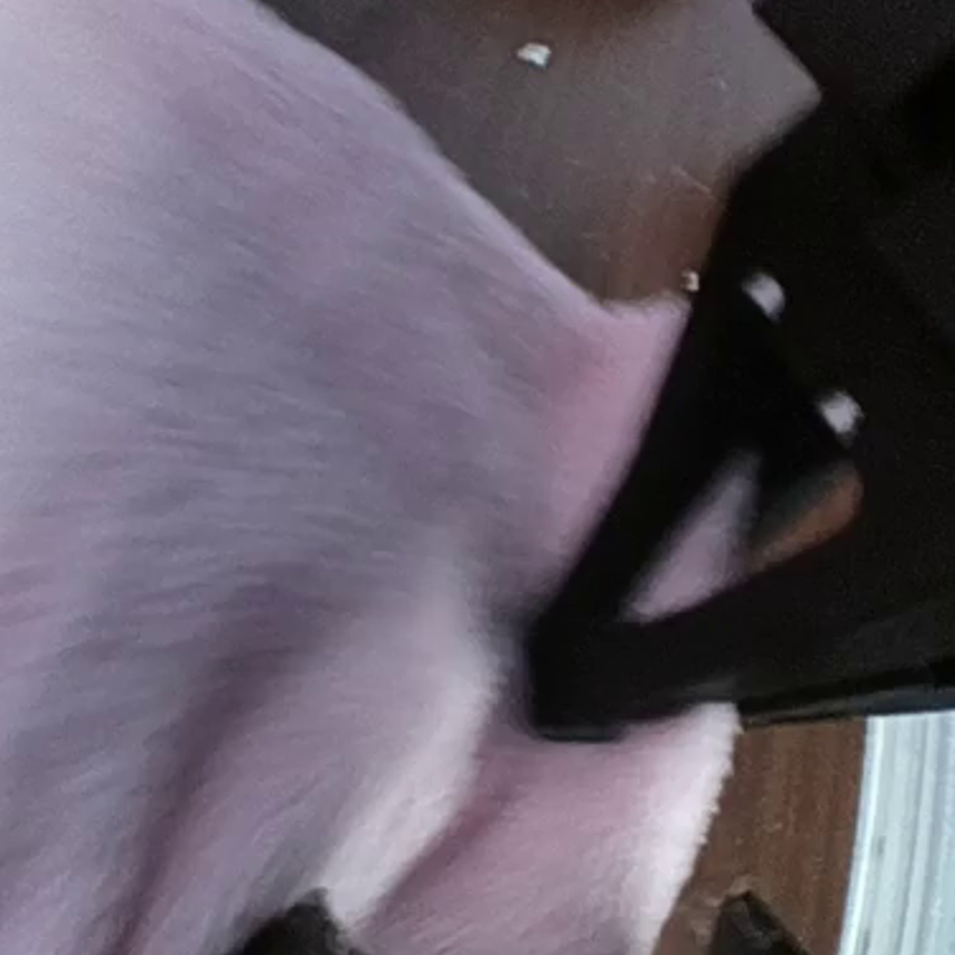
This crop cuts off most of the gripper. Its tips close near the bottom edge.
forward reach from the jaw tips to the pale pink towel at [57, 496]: 1.6 cm
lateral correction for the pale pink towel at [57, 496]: Left: 5.3 cm
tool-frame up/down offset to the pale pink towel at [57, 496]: Up: 5.0 cm
